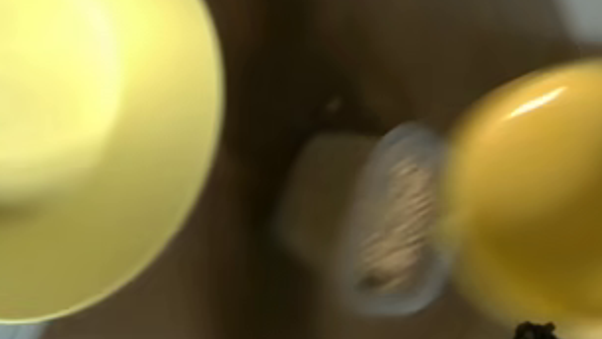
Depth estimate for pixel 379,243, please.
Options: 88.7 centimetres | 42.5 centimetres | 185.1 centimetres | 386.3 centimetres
42.5 centimetres
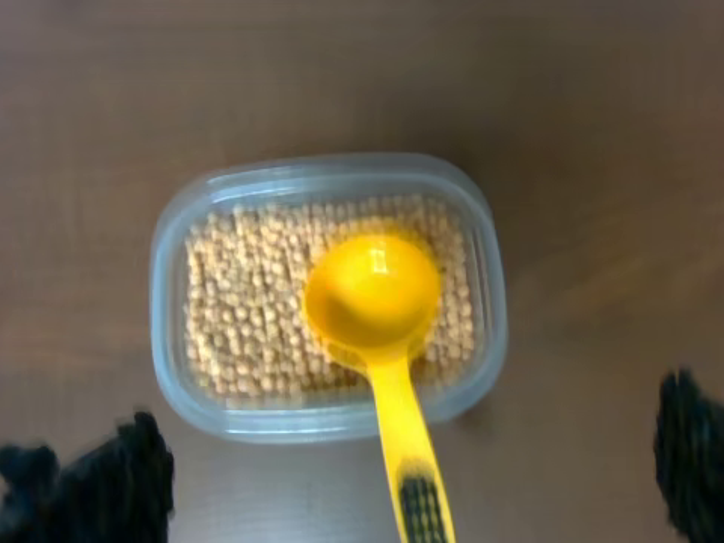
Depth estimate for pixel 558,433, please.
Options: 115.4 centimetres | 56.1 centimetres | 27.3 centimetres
27.3 centimetres
